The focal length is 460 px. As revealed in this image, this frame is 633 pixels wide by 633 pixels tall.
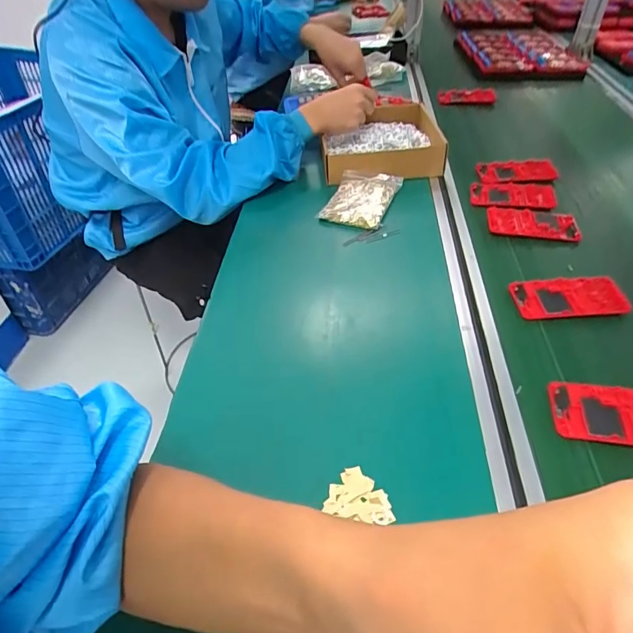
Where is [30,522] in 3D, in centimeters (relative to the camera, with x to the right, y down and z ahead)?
(-14.0, 10.1, 22.3)

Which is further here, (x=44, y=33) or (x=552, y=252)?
(x=44, y=33)

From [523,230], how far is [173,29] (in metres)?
0.680

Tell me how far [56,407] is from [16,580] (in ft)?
0.288

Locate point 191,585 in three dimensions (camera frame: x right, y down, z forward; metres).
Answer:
(-0.058, 0.125, 0.212)

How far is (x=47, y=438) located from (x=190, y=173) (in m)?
0.576

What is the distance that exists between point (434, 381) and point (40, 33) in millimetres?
866

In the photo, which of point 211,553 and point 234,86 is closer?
point 211,553

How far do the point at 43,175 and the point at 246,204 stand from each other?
2.421ft

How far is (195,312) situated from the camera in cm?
100.3

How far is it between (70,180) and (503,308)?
2.837ft

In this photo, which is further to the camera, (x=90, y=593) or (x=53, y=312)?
(x=53, y=312)

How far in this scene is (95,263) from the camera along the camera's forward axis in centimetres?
177.0

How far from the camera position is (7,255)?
1290mm

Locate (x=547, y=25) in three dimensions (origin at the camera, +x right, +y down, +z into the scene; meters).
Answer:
(0.729, -0.918, 1.444)

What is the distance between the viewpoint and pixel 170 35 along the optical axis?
0.794 meters

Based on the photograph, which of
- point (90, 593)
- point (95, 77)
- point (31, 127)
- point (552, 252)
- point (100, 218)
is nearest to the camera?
point (90, 593)

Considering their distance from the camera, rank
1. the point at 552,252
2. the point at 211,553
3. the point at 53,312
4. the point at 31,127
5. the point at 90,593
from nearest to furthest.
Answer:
the point at 211,553
the point at 90,593
the point at 552,252
the point at 31,127
the point at 53,312

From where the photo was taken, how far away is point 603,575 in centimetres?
10.8

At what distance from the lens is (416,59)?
50.90 inches

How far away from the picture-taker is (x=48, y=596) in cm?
23.6

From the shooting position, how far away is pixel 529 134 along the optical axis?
102.1 cm

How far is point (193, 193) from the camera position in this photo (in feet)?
2.450
